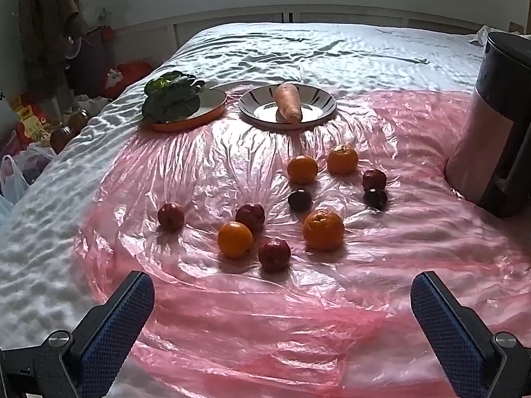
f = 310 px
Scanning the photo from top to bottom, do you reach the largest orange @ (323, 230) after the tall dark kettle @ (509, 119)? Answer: yes
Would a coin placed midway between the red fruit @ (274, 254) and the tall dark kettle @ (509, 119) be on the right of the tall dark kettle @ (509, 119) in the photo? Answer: no
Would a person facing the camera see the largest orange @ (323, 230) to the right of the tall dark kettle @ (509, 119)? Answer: yes
